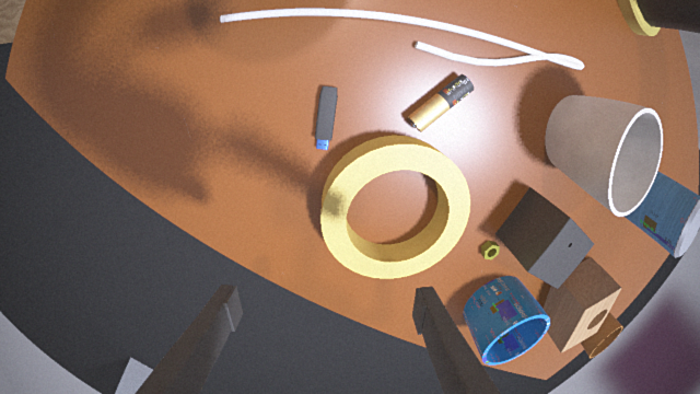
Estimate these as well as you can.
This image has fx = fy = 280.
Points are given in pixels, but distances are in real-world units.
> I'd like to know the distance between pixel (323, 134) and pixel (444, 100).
0.08 m
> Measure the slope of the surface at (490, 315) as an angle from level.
89°
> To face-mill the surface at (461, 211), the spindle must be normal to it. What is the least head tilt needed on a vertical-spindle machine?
0°
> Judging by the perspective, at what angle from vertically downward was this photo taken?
26°
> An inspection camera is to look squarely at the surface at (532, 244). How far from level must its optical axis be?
0°
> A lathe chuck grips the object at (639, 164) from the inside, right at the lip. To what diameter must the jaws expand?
0.08 m
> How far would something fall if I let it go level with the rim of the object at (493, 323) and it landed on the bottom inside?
0.06 m
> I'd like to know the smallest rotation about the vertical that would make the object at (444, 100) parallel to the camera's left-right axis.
41°
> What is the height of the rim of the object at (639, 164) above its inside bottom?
0.07 m
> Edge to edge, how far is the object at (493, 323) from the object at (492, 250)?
0.04 m
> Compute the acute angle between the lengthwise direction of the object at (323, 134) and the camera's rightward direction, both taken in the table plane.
82°
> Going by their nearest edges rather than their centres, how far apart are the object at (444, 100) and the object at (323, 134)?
0.05 m
